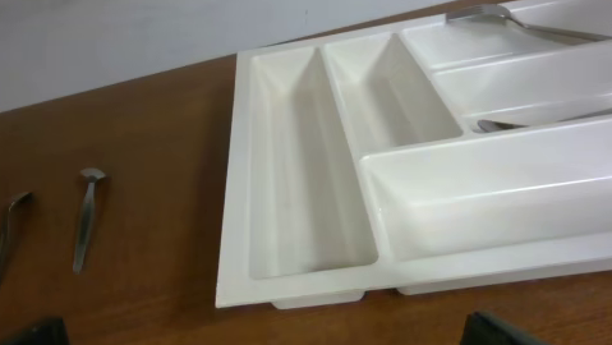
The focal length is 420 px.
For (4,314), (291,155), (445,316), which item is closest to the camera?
(445,316)

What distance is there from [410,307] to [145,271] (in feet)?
0.625

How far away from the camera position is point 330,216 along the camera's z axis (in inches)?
12.62

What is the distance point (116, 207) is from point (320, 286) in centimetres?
23.1

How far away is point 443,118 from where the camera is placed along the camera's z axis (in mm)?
337

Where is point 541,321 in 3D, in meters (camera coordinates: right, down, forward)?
(0.131, 0.084, 0.240)

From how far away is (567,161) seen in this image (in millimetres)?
308

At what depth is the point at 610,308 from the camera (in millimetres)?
243

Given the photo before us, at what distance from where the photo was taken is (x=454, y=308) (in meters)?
0.252

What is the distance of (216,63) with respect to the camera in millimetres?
570

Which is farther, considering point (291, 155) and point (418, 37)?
point (418, 37)

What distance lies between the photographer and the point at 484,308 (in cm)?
25.0

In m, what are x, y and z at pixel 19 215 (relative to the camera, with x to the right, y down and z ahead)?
(-0.274, 0.041, 0.370)

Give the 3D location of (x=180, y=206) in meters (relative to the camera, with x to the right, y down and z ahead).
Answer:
(-0.109, 0.029, 0.352)

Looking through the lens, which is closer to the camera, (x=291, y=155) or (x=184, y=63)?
(x=291, y=155)

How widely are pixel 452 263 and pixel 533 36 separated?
0.345 m

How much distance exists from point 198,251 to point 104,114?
28.8 centimetres

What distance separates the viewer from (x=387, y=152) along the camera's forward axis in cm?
29.5

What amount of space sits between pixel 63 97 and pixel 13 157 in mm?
140

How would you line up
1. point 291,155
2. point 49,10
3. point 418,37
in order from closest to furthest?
point 291,155 → point 418,37 → point 49,10

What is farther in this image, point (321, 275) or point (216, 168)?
point (216, 168)

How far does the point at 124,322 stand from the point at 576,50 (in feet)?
1.388

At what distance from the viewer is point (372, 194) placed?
0.264 m
